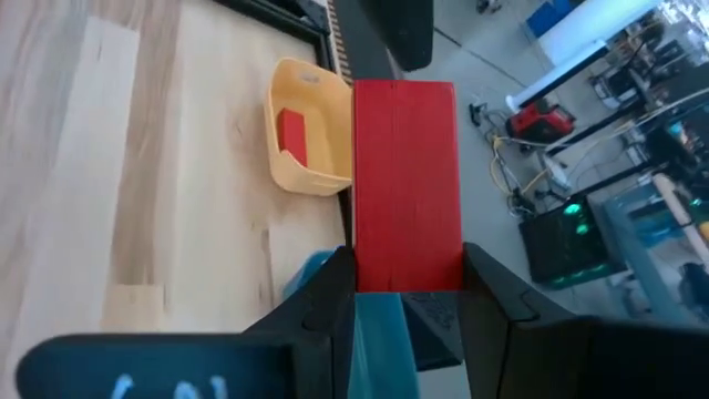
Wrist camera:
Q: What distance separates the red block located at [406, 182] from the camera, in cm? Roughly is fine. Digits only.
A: 10
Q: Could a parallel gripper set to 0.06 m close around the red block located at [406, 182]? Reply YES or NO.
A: YES.
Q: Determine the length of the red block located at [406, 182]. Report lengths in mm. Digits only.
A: 62
